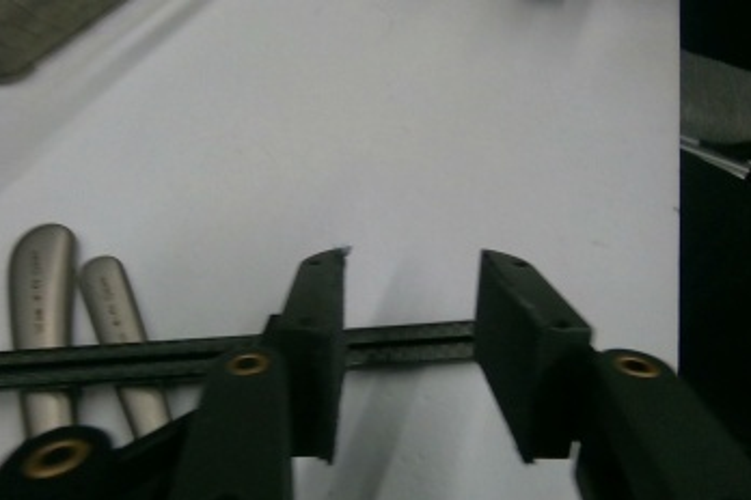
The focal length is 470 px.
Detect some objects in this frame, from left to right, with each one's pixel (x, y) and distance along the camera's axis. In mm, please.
- silver metal utensil handle: [42, 261], 143 mm
- silver metal utensil handle: [104, 283], 144 mm

